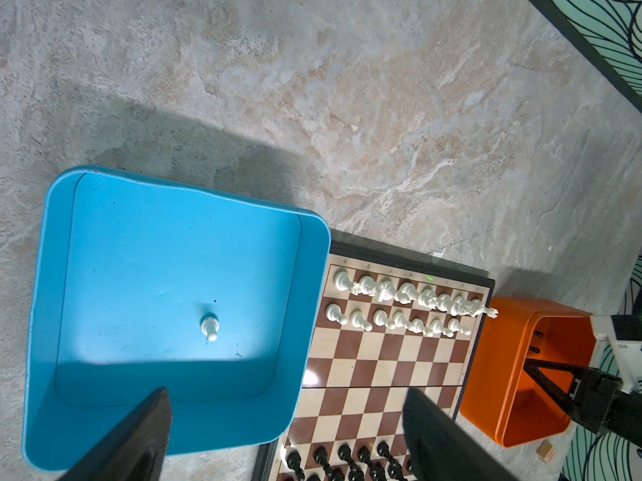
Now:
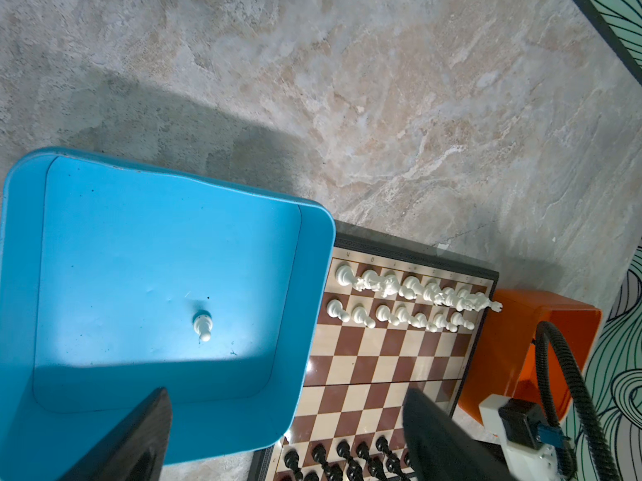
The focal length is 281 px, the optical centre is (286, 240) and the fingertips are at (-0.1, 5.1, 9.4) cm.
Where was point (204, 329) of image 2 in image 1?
[211, 330]
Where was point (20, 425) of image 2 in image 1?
[45, 417]
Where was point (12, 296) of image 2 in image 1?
[44, 296]
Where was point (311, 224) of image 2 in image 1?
[309, 233]
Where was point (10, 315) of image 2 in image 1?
[42, 313]
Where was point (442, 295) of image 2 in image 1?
[436, 300]
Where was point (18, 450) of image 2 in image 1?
[43, 438]
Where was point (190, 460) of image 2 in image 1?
[194, 453]
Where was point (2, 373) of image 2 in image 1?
[34, 367]
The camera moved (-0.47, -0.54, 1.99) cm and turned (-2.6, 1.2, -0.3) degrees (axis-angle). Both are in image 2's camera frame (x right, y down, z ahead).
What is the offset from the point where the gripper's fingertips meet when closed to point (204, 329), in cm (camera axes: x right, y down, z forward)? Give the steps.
Match in image 1: (211, 330)
Lens distortion: small
With the camera's turn undone = (211, 330) rotated by (2.6, -1.2, 0.3) degrees = (205, 316)
Shift in y = 316 - 329 = -13 px
Pixels from centre = 316 - 240 = 76 px
Depth = (focal length × move down - pixels from centre × move ahead) / shift = (281 × (-0.54) - 76 × 1.99) / (-13) = (-151.74 - 151.24) / (-13) = -302.98 / (-13) = 23.3 cm
Right of the camera ≈ -6.8 cm
Down from the camera ≈ 6.9 cm
Offset = (right, down, depth) - fingertips = (-6.8, 6.9, 23.3) - (-0.1, 5.1, 9.4) = (-6.7, 1.8, 13.9) cm
If I closed now, would that point be between the fingertips? no
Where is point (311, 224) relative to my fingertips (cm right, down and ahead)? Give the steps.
Match in image 1: (309, 233)
Lens distortion: small
With the camera's turn undone = (309, 233) rotated by (2.6, -1.2, 0.3) degrees = (303, 220)
Shift in x = 303 - 311 = -8 px, too small to triangulate
Depth ≈ 23.3 cm
Right of the camera = (x - centre x) × depth / focal length = (311 - 286) × 23.3 / 281 = 2.1 cm
Down from the camera = (y - centre y) × depth / focal length = (224 - 240) × 23.3 / 281 = -1.3 cm
Offset = (right, down, depth) - fingertips = (2.1, -1.3, 23.3) - (-0.1, 5.1, 9.4) = (2.2, -6.4, 13.9) cm
If I closed now, would that point be between the fingertips? no
